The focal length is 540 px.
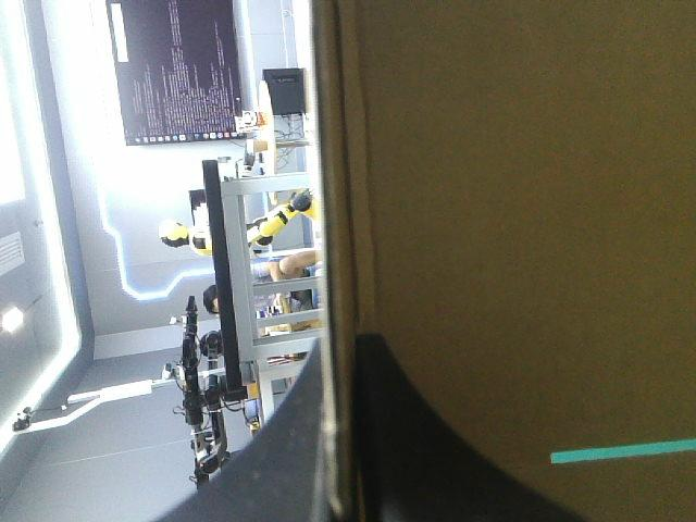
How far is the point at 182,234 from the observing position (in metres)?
2.762

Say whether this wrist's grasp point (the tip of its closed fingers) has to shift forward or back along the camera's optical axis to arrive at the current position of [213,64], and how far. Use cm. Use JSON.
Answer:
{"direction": "forward", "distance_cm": 448.9}

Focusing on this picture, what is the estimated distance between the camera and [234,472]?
0.069 m

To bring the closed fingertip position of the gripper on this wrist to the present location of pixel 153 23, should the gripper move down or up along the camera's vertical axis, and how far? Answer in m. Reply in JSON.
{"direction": "up", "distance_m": 1.773}

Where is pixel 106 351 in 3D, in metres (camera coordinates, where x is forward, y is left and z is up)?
(4.961, 2.175, -1.078)

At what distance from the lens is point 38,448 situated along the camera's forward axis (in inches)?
152.33

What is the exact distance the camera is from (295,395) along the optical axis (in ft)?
0.296

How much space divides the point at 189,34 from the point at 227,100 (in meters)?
0.604

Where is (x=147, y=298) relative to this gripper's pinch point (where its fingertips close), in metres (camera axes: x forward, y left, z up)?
(4.837, 1.803, -0.559)

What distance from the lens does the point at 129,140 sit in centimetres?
464.3

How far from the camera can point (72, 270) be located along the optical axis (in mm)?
4659

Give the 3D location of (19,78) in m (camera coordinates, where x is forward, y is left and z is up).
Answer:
(4.190, 2.502, 1.200)

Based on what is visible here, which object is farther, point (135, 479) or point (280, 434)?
point (135, 479)

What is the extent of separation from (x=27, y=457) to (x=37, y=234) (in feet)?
5.532

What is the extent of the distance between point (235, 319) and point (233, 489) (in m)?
1.511

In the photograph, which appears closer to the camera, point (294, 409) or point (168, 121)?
point (294, 409)

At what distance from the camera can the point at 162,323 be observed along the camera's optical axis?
502.6cm

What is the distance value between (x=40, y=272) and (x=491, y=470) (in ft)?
16.263

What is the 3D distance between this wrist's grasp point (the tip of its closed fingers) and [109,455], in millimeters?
4291

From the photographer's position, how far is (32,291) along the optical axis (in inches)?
167.18

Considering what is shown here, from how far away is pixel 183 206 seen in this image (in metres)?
4.827

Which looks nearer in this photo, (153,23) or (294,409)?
(294,409)

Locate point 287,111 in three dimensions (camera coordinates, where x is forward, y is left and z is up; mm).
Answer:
(3562, 372, 815)

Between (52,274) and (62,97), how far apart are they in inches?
58.06

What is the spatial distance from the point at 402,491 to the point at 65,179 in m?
5.135
